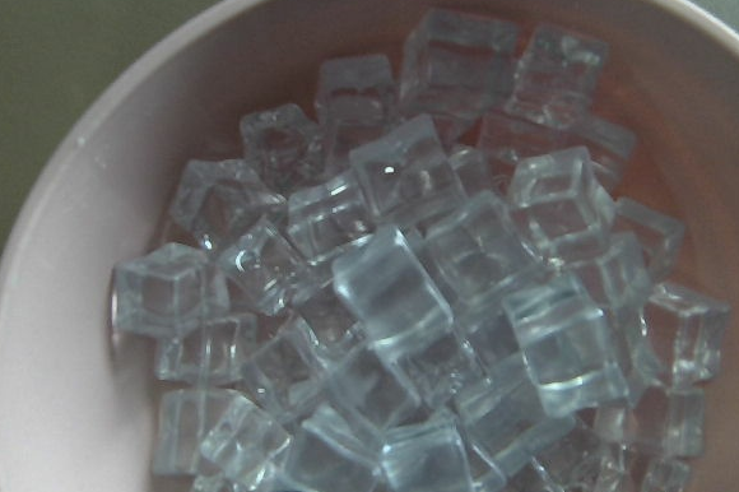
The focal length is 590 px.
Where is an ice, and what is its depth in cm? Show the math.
Position in the image: (424, 460)
Endpoints: (389, 485), (467, 459)
Span in the image = sqrt((467 - 389)^2 + (485 - 459)^2) = 82 px
Real span: about 2.2 cm
Distance from the camera = focal length * real span / span in the image = 590 * 2.2 / 82 = 15.8 cm
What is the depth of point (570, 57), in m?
0.145
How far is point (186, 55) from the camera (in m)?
0.120
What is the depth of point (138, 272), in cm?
15.9
